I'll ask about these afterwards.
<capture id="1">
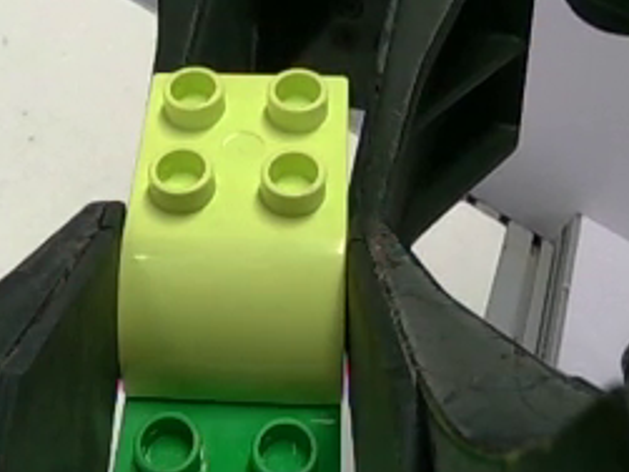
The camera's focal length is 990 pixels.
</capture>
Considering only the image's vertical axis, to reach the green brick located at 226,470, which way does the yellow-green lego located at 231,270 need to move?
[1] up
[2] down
2
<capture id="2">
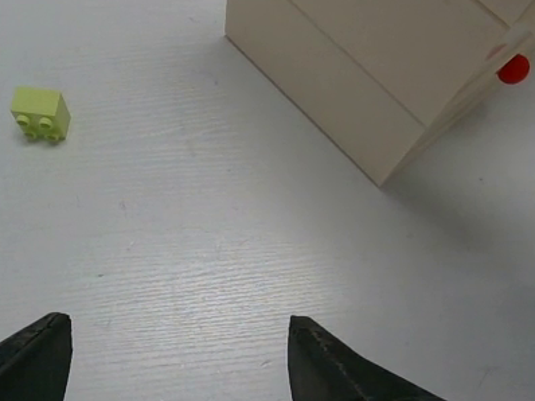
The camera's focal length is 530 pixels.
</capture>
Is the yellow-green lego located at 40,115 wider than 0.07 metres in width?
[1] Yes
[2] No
2
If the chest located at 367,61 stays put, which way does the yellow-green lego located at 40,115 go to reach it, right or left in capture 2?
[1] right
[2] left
1
